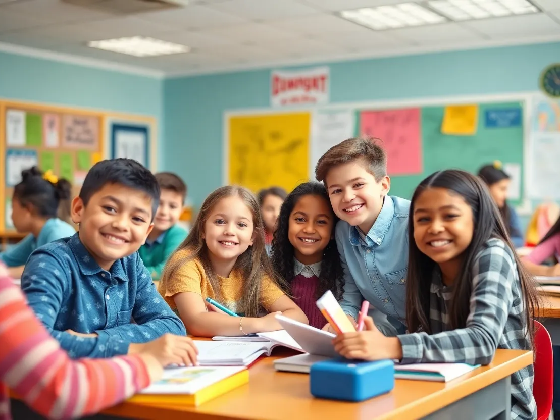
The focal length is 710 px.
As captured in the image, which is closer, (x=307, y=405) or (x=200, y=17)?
(x=307, y=405)

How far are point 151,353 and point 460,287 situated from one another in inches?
26.3

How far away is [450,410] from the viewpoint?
1265 millimetres

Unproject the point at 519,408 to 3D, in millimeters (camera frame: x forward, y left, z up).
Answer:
(1623, -547, -453)

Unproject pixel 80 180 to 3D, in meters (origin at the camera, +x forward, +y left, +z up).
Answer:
(6.30, 1.76, 0.26)

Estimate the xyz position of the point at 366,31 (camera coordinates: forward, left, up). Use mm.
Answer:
(5128, -622, 1285)

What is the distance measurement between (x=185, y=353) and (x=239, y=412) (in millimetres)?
246

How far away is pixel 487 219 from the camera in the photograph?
1545 mm

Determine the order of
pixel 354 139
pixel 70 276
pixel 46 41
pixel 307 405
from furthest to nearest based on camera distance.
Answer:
pixel 46 41 > pixel 354 139 > pixel 70 276 > pixel 307 405

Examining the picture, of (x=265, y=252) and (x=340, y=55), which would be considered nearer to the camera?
(x=265, y=252)

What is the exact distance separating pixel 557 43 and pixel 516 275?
4.16 meters

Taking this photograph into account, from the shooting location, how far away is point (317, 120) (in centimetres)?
622

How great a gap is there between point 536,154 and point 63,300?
4463mm

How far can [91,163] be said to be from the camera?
6.40 metres

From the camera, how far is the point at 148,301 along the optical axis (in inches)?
65.4

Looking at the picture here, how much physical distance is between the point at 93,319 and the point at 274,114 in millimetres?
5046

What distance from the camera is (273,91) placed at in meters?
6.44

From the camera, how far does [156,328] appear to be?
1.58 m

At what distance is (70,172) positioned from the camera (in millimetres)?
6223

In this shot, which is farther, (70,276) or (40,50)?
(40,50)

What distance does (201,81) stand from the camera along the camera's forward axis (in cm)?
692

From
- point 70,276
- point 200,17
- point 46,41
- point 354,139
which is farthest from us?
point 46,41

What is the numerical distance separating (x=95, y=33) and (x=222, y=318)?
4034 millimetres
